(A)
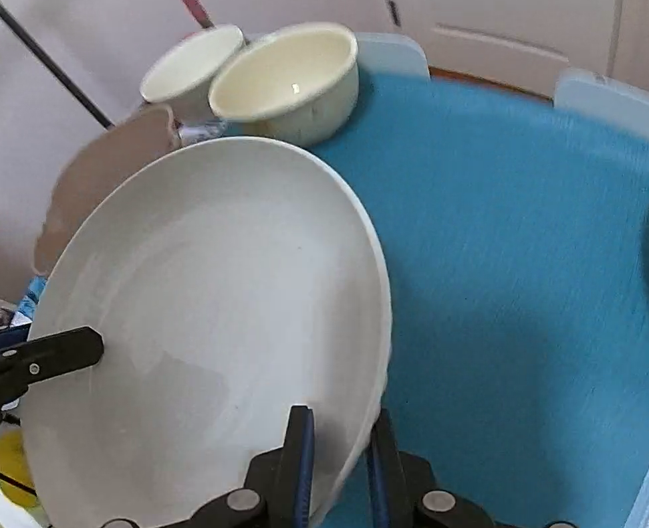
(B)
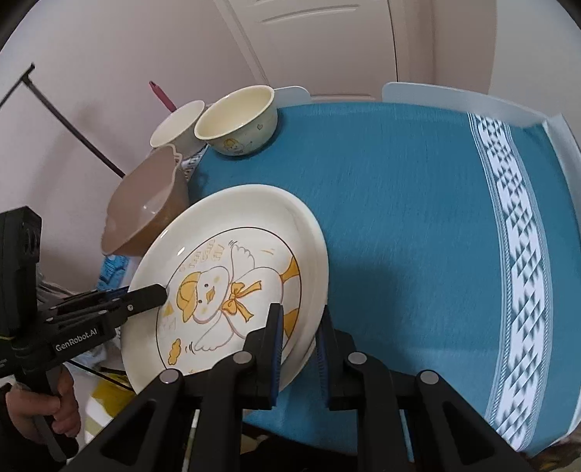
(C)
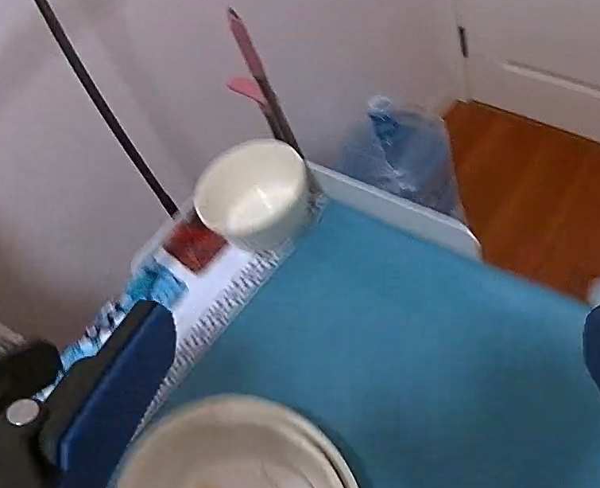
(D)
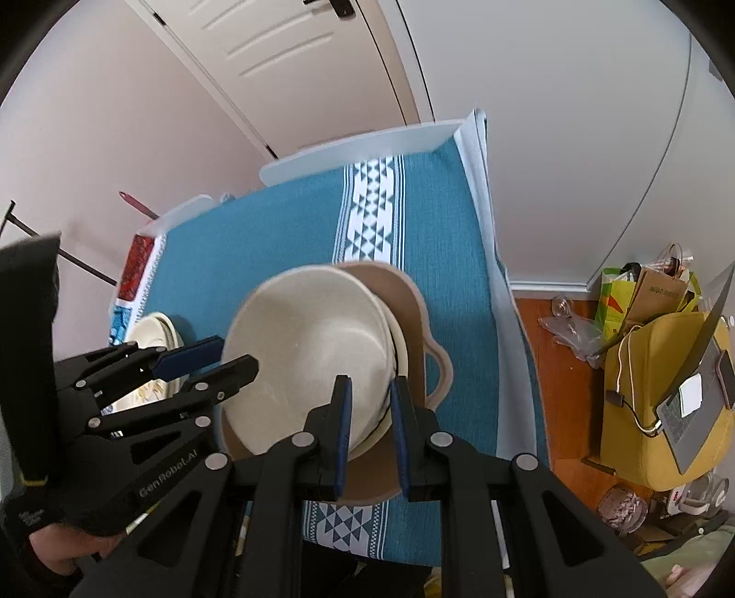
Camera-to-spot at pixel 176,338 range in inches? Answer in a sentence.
It's roughly 10.1 inches from the lens.

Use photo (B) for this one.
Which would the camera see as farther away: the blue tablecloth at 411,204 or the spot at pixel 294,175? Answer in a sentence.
The farther one is the spot at pixel 294,175.

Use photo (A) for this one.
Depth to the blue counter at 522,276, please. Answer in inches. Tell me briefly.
Around 8.2 inches.

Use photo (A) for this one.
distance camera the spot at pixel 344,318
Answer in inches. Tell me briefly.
About 5.3 inches.

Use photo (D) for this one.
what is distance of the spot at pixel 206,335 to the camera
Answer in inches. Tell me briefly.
Depth: 11.1 inches.

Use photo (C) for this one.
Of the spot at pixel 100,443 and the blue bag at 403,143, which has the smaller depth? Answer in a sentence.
The spot at pixel 100,443 is closer to the camera.

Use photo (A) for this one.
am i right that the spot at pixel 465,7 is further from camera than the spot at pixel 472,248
Yes

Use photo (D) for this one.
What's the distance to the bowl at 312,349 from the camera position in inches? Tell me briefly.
Looks like 6.4 inches.

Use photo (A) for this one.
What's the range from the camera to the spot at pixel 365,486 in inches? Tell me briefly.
Roughly 7.2 inches.

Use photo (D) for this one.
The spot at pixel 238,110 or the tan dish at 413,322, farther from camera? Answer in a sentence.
It's the spot at pixel 238,110.

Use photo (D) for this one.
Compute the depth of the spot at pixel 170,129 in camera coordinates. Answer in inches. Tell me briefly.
About 29.1 inches.

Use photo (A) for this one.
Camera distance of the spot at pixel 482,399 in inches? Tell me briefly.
Around 7.3 inches.

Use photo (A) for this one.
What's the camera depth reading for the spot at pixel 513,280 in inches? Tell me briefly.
8.2 inches, roughly.

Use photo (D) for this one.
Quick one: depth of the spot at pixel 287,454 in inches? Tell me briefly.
About 2.7 inches.

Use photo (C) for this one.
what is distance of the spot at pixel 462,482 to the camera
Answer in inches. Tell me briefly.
11.1 inches.

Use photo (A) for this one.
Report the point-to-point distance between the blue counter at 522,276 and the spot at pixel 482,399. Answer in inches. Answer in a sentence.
I'd say 2.8 inches.

